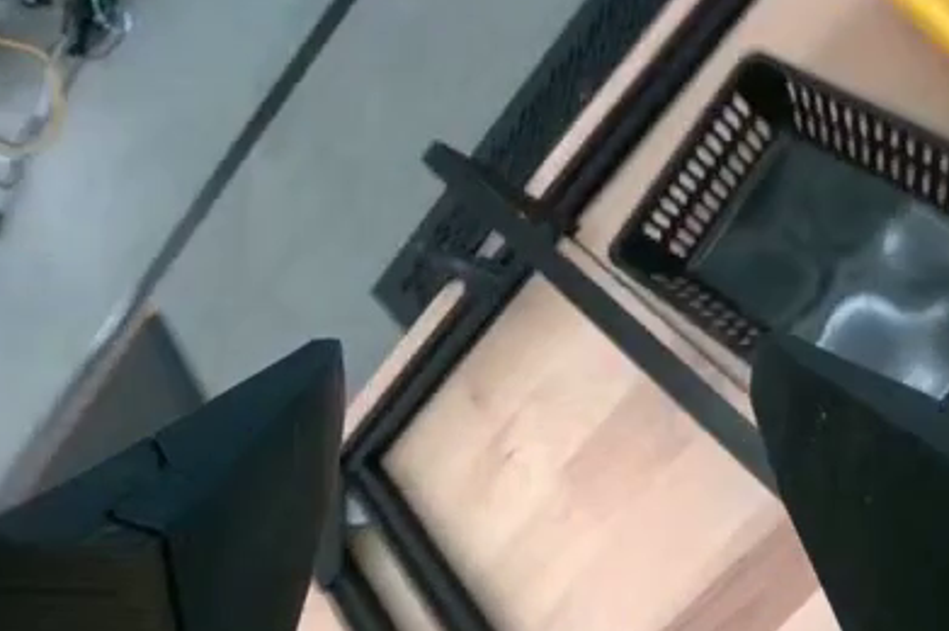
If I wanted my jaws lined up with the black basket at (855, 265), how far would I slide sideways?
Answer:
15.9 cm to the right
Robot, how far forward along the tool axis is the black basket at (855, 265) from your fingertips?
Answer:
22.8 cm
